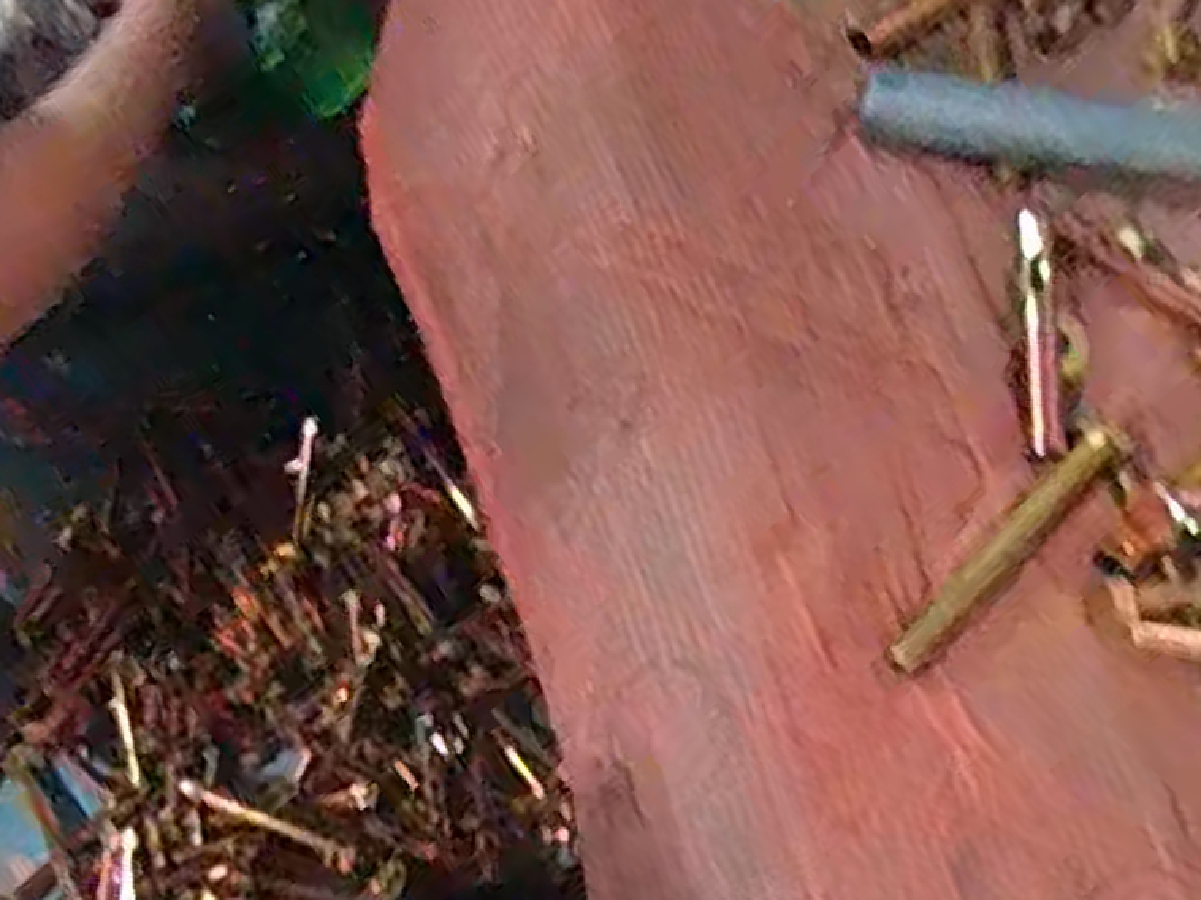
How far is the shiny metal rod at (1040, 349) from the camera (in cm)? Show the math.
Edge pixels: (1027, 207), (1045, 460)
Real size ≈ 8.0 cm
Apparent size = sqrt((1045 - 1027)^2 + (460 - 207)^2) = 254 px
Focal length ≈ 1240 px
Distance = focal length * real size / apparent size = 1240 * 8.0 / 254 = 39.1 cm
